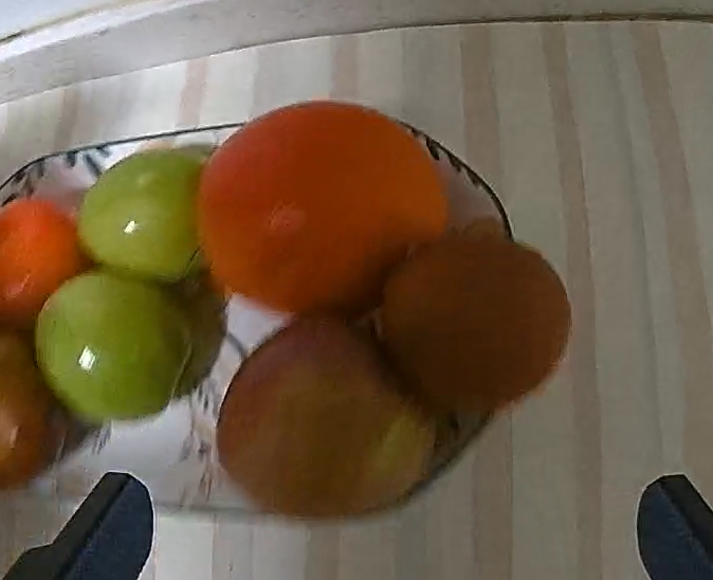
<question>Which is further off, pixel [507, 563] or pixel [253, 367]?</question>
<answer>Pixel [507, 563].</answer>
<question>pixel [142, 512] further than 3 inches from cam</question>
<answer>Yes.</answer>
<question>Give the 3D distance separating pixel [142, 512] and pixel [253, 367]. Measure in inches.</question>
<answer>About 3.4 inches.</answer>
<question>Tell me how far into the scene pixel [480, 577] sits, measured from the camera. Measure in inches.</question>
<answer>About 8.8 inches.</answer>
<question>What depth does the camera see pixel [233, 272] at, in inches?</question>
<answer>About 8.4 inches.</answer>
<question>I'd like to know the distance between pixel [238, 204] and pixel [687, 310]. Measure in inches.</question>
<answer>About 6.9 inches.</answer>
